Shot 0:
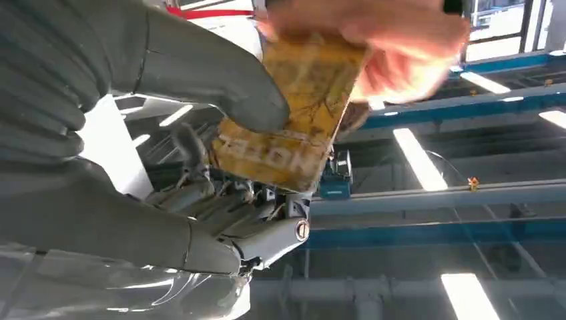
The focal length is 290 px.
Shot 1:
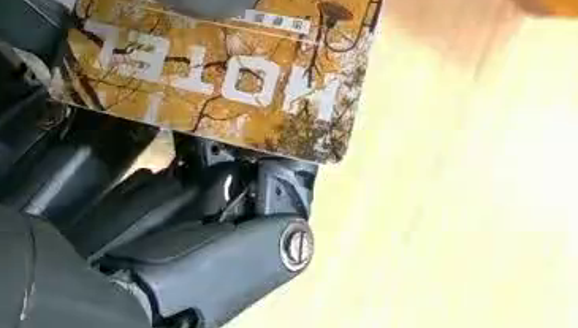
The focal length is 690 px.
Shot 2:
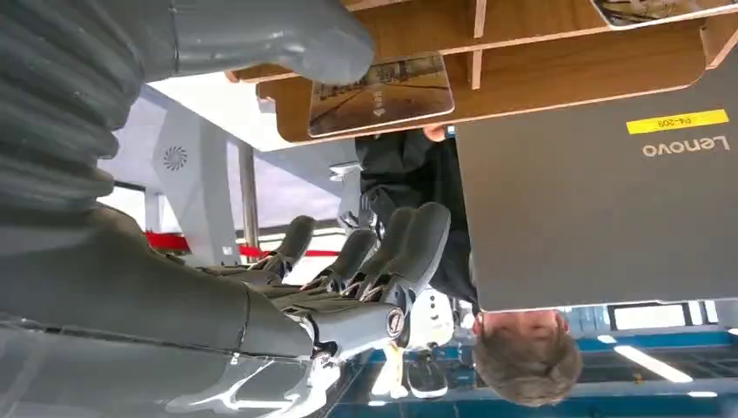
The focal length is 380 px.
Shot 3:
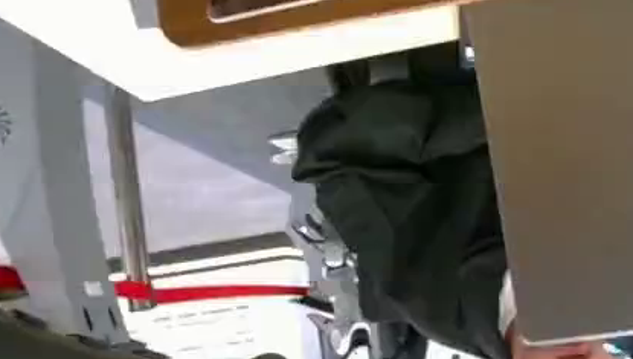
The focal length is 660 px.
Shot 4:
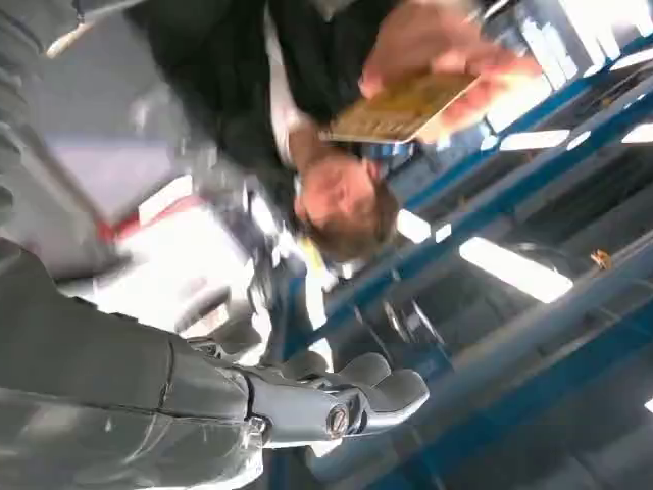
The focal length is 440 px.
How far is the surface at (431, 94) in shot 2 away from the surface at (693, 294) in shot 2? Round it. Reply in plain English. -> Straight-line distance, the surface at (431, 94) in shot 2 to the surface at (693, 294) in shot 2: 27 cm.
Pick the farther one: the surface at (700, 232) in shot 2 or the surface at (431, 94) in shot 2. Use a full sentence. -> Out of the surface at (700, 232) in shot 2 and the surface at (431, 94) in shot 2, the one further from the camera is the surface at (700, 232) in shot 2.
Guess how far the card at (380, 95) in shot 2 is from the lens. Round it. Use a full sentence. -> The card at (380, 95) in shot 2 lies at roughly 15 cm from the camera.
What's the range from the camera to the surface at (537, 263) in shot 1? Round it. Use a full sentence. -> The camera sees the surface at (537, 263) in shot 1 at a depth of 35 cm.
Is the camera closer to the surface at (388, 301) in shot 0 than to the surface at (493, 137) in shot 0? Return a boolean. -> True
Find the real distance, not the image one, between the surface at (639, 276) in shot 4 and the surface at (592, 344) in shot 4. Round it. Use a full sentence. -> A straight line from the surface at (639, 276) in shot 4 to the surface at (592, 344) in shot 4 would be 56 cm long.
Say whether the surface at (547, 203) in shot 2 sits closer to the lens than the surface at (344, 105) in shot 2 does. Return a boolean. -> False
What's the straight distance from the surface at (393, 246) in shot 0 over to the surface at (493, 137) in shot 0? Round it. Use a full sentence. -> Going straight from the surface at (393, 246) in shot 0 to the surface at (493, 137) in shot 0 covers 220 cm.
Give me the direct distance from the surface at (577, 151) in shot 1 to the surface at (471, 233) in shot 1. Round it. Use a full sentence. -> The straight-line distance between the surface at (577, 151) in shot 1 and the surface at (471, 233) in shot 1 is 8 cm.
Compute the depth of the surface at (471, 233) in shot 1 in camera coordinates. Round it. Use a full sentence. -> The camera sees the surface at (471, 233) in shot 1 at a depth of 32 cm.
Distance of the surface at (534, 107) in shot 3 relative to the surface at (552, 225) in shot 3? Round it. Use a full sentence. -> The Euclidean distance from the surface at (552, 225) in shot 3 to the surface at (534, 107) in shot 3 measures 6 cm.
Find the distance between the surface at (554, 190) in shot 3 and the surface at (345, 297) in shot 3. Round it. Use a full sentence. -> The distance separating the surface at (554, 190) in shot 3 and the surface at (345, 297) in shot 3 is roughly 178 cm.
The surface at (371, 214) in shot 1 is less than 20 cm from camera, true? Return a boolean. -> False
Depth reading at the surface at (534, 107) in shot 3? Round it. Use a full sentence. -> The camera sees the surface at (534, 107) in shot 3 at a depth of 34 cm.
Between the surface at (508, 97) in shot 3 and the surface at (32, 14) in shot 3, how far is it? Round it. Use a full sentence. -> The direct distance between the surface at (32, 14) in shot 3 and the surface at (508, 97) in shot 3 works out to 32 cm.
